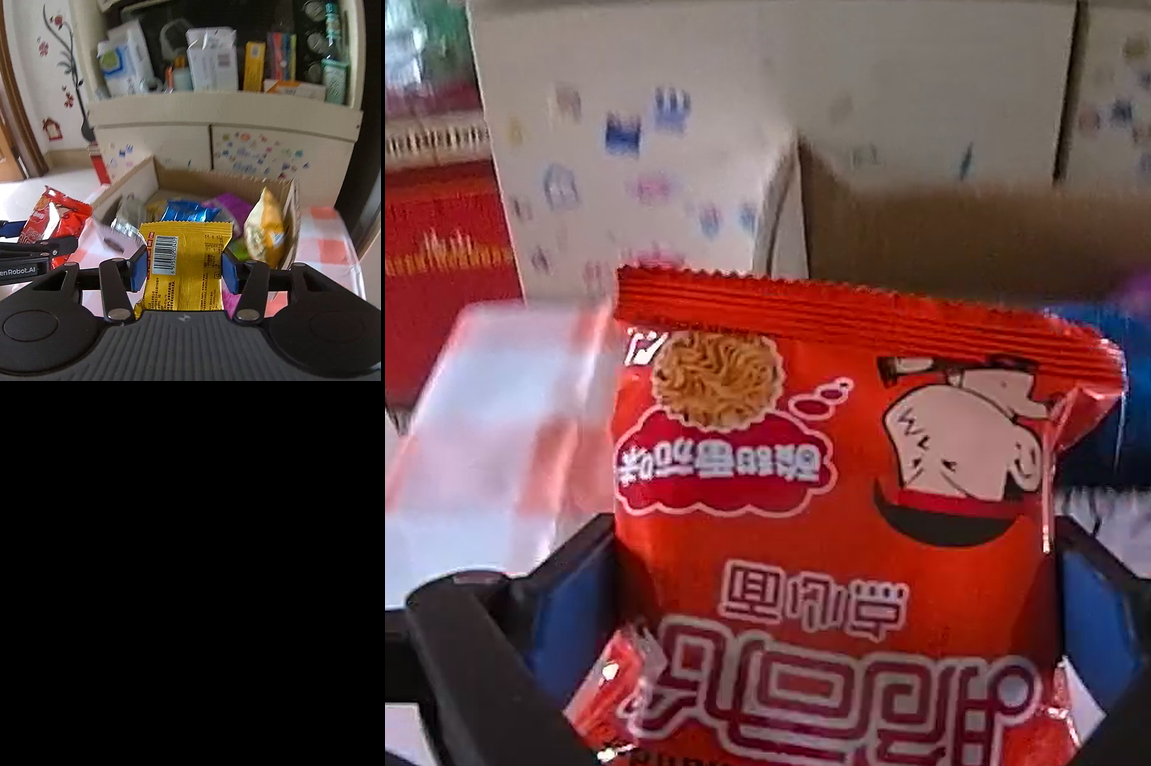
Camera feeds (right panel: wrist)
sensor-to-cardboard box at pixel x=972, y=225 distance - 40.5 centimeters
estimated depth of pixel x=407, y=256 - 64.5 centimeters
farthest of the red noodle-snack packet at pixel x=850, y=499 and the red box at pixel x=410, y=231 - the red box
nearest to cam (pixel x=673, y=415|pixel x=1094, y=761) - pixel x=1094, y=761
depth gap pixel x=414, y=210 vs pixel x=1128, y=265 - 21.7 centimeters
straight-line distance the red box at pixel x=410, y=231 to the cardboard box at pixel x=972, y=225 - 42.6 centimeters
distance pixel x=414, y=210 to the red noodle-snack packet at pixel x=850, y=499 - 57.5 centimeters
pixel x=829, y=260 compared to pixel x=825, y=386, nearer - pixel x=825, y=386
